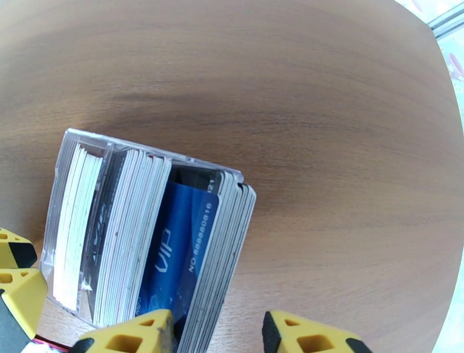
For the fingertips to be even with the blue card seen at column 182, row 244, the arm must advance 0.019 m.
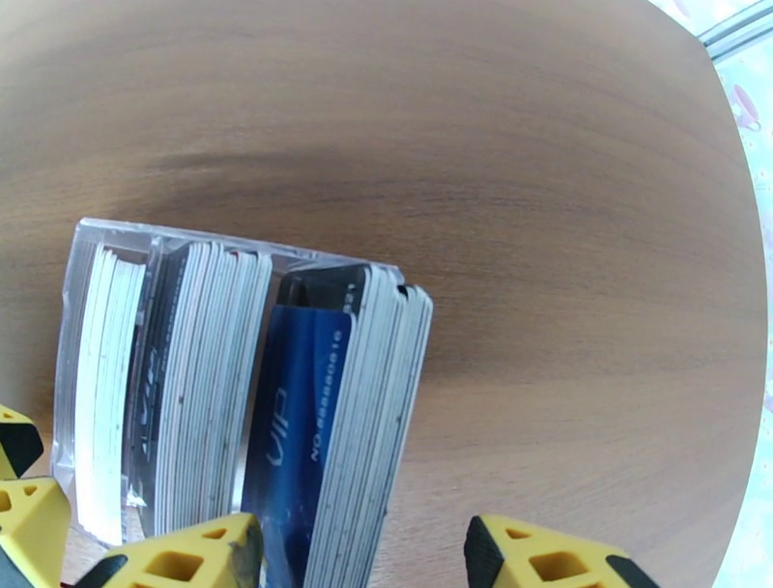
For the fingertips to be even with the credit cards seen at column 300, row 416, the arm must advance 0.014 m.
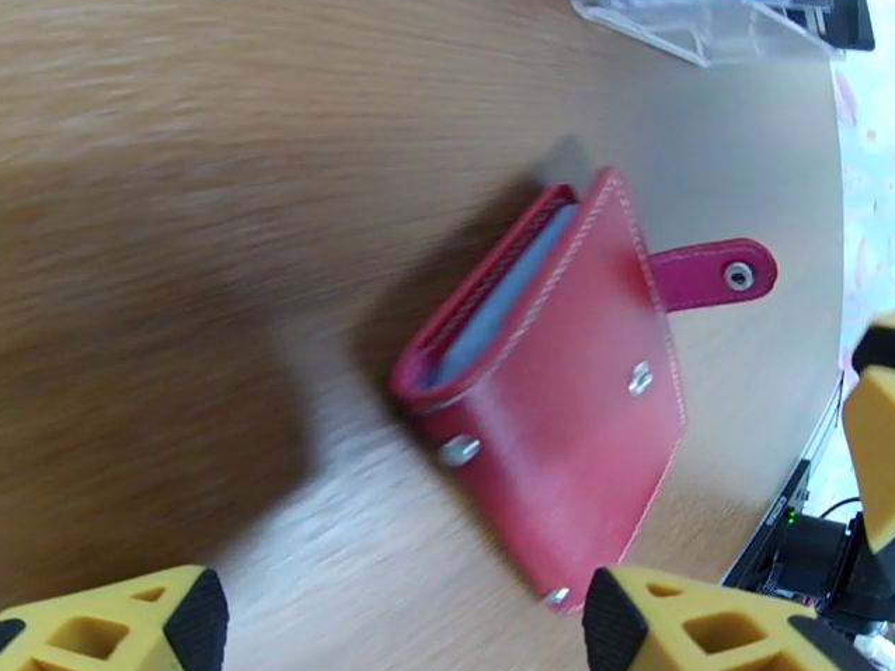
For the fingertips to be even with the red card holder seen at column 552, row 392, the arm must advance 0.044 m.
